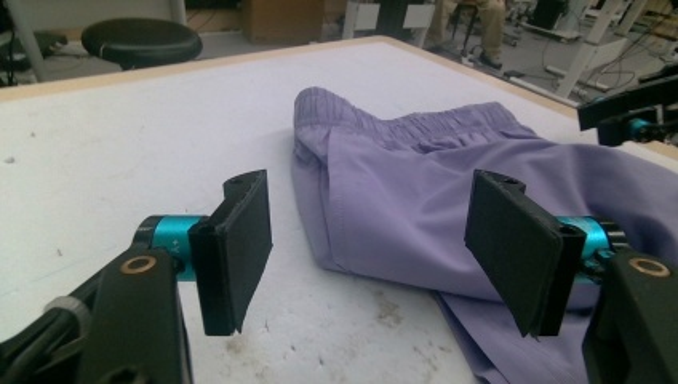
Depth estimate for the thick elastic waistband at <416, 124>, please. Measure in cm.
33.0 cm.

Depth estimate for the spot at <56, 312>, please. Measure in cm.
6.0 cm.

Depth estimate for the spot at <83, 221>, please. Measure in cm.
19.8 cm.

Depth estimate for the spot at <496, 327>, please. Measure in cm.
17.8 cm.

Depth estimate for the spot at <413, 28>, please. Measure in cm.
244.0 cm.

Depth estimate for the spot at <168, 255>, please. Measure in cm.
7.1 cm.

